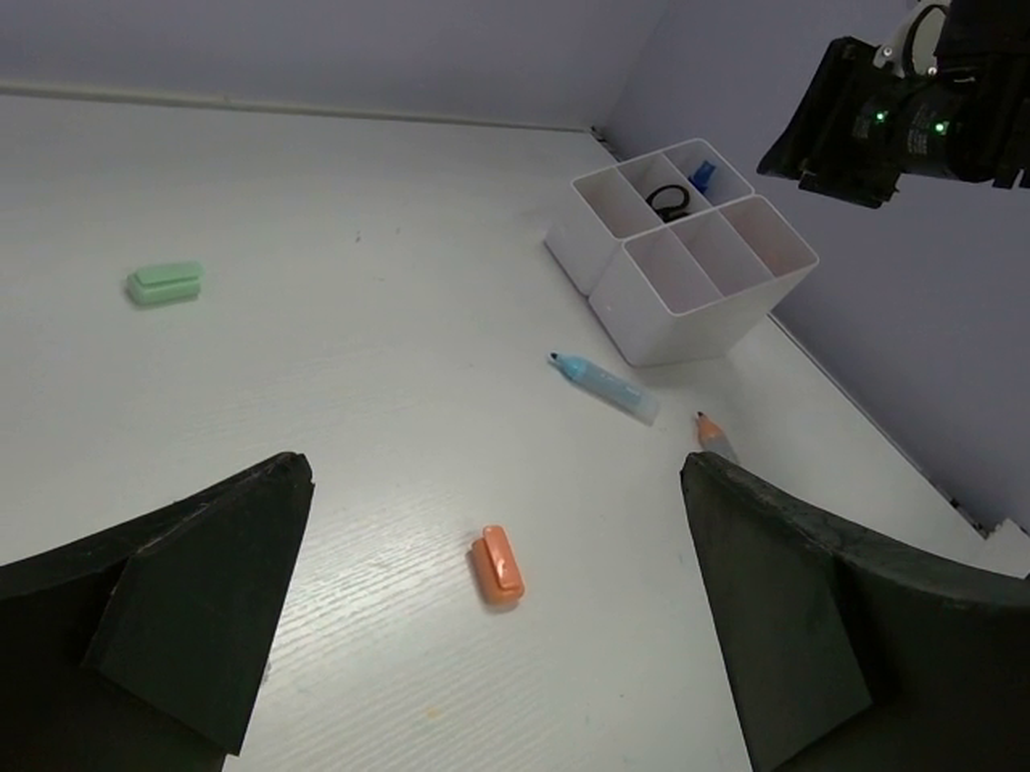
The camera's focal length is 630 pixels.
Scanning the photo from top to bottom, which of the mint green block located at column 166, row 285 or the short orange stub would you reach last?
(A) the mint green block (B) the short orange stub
B
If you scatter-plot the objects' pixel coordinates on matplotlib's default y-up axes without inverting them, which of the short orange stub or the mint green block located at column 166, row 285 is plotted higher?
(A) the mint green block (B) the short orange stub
B
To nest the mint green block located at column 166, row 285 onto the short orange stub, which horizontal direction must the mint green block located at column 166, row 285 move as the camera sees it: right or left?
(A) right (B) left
A
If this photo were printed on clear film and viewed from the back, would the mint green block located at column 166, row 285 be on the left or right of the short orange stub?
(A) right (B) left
A
